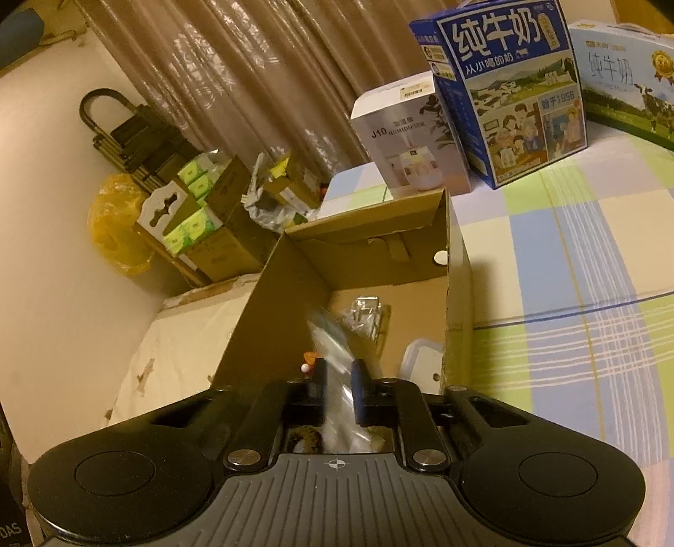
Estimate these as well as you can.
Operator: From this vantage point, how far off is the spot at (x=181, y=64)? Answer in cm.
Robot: 119.9 cm.
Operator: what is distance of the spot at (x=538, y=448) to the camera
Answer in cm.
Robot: Maybe 5.2 cm.
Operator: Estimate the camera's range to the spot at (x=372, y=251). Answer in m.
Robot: The camera is 0.383 m from the spot at (x=372, y=251).
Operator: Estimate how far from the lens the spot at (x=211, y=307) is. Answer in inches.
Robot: Estimated at 48.1 in.
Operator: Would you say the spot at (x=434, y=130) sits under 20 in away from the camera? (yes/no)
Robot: Yes.
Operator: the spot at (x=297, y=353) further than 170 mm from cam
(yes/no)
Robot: Yes.
